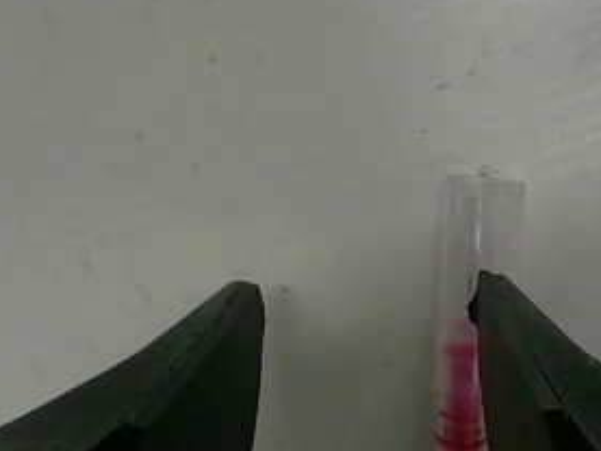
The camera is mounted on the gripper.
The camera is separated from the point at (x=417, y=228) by 158 mm.
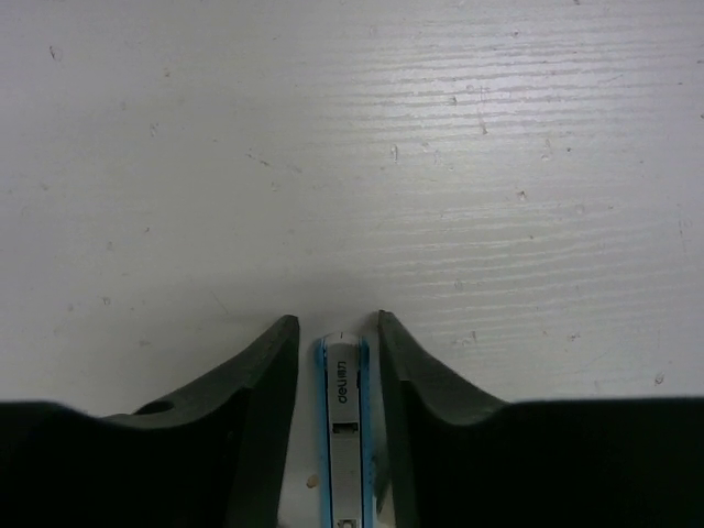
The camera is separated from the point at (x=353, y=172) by 142 mm.
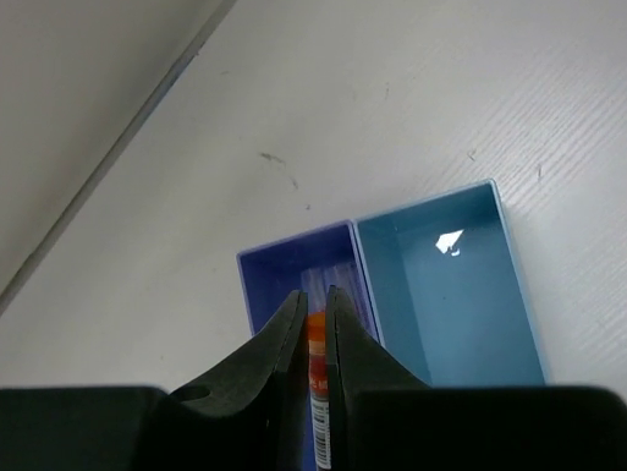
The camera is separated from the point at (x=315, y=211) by 346 mm.
